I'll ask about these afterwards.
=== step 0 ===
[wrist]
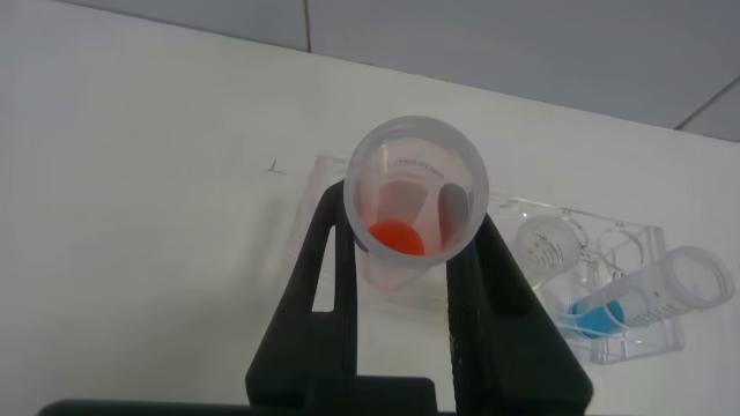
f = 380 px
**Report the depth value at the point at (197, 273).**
The depth of the point at (197, 273) is 28.7 cm.

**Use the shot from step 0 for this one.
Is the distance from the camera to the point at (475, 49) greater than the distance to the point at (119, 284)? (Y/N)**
Y

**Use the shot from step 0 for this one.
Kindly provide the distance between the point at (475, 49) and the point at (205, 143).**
The estimated distance from the point at (205, 143) to the point at (475, 49) is 27.2 cm.

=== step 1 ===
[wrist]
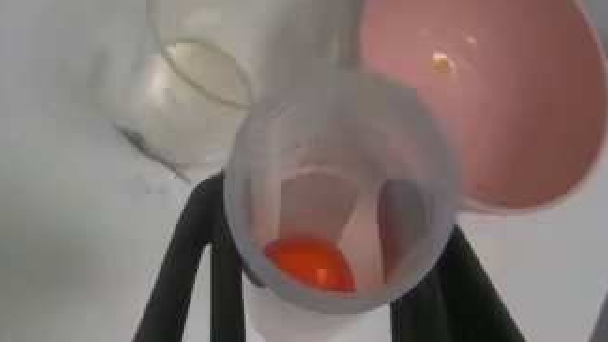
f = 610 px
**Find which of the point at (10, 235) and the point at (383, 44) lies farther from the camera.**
Of the point at (10, 235) and the point at (383, 44), the one with the larger depth is the point at (383, 44).

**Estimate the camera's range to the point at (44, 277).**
In this image, the depth of the point at (44, 277) is roughly 28.0 cm.

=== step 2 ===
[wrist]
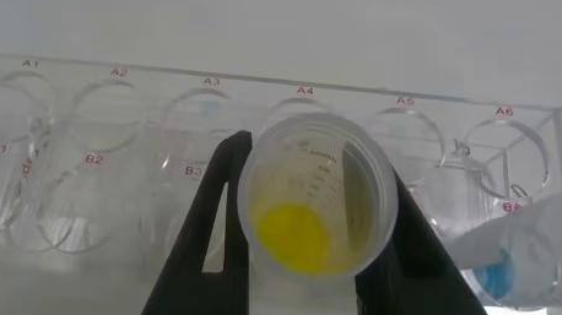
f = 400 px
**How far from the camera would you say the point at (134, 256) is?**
The camera depth at the point at (134, 256) is 19.4 cm.

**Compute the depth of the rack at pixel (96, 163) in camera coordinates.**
The range from the camera to the rack at pixel (96, 163) is 20.8 cm.

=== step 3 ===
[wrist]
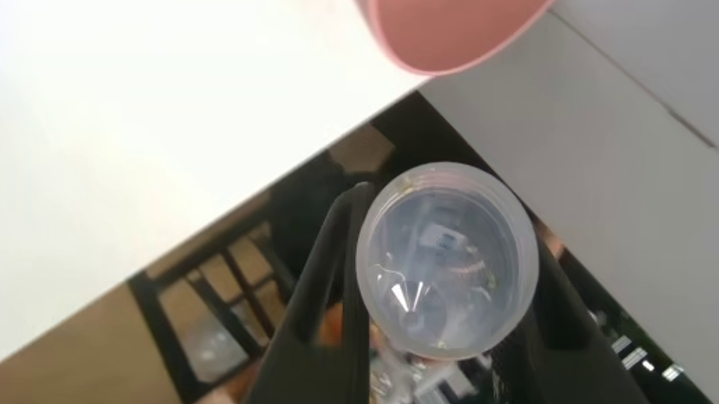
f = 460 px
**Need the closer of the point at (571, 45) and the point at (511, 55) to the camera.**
Out of the point at (571, 45) and the point at (511, 55), closest to the camera is the point at (571, 45).

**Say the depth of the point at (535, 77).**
The distance between the camera and the point at (535, 77) comes out to 50.1 cm.

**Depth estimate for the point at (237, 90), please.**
The point at (237, 90) sits 28.4 cm from the camera.

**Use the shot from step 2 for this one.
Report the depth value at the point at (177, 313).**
The estimated depth of the point at (177, 313) from the camera is 6.9 cm.

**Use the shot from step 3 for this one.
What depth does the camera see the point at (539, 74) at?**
From where the picture was taken, the point at (539, 74) is about 48.9 cm away.

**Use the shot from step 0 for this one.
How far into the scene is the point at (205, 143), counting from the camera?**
Seen from the camera, the point at (205, 143) lies at a depth of 34.2 cm.

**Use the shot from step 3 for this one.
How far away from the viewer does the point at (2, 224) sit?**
Measured from the camera, the point at (2, 224) is 26.2 cm away.

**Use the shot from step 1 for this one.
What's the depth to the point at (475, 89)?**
Along the camera's viewing axis, the point at (475, 89) is 38.1 cm out.

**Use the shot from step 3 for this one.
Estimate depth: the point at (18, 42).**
Relative to the camera, the point at (18, 42) sits at a depth of 20.0 cm.

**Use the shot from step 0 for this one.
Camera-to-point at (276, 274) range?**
The camera sees the point at (276, 274) at a depth of 29.0 cm.

